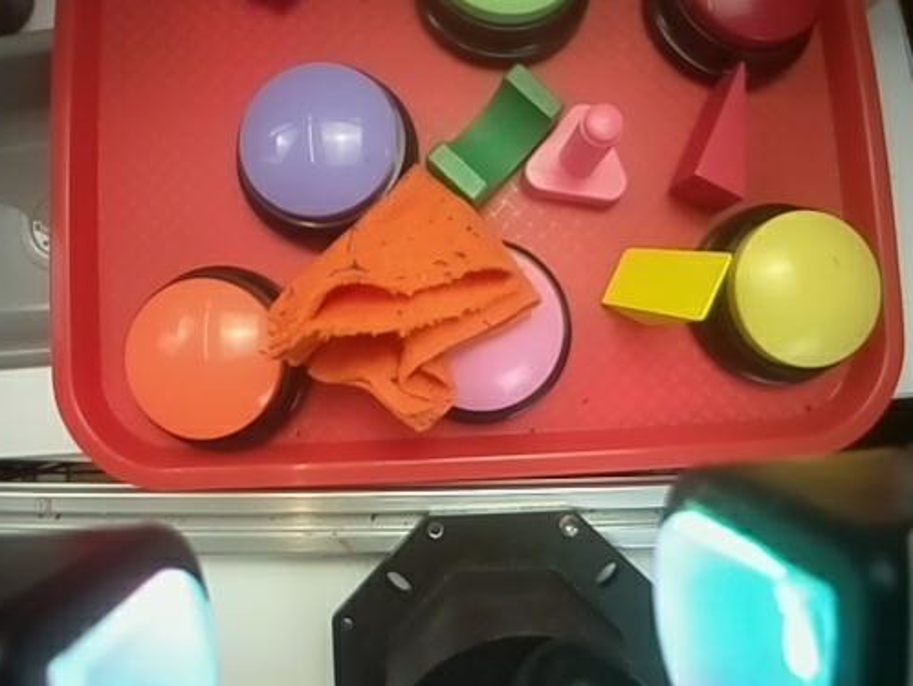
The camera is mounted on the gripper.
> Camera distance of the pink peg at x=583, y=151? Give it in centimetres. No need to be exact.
26 centimetres
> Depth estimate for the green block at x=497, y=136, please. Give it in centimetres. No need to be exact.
28 centimetres
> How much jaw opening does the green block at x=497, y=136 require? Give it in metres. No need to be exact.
0.03 metres
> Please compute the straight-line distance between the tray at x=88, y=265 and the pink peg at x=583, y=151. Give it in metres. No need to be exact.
0.24 metres
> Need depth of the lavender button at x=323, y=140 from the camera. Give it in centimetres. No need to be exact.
27 centimetres
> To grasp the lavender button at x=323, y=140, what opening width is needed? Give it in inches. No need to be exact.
3 inches
